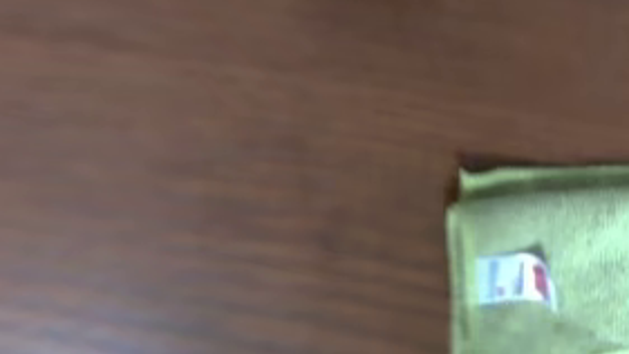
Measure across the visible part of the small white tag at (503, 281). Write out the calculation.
Physical size: about 3.5 cm
Edge pixels: (477, 281), (551, 281)
Size in pixels = 551 - 477 = 74 px
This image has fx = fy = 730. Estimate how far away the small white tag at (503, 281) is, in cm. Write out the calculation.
Distance = focal length * physical size / size in pixels = 730 * 3.5 / 74 = 34.5 cm
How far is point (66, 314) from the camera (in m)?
0.297
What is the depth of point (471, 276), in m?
0.325
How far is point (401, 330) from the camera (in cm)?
32.3
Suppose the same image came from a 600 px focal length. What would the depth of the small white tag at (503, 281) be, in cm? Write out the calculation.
Distance = focal length * physical size / size in pixels = 600 * 3.5 / 74 = 28.4 cm
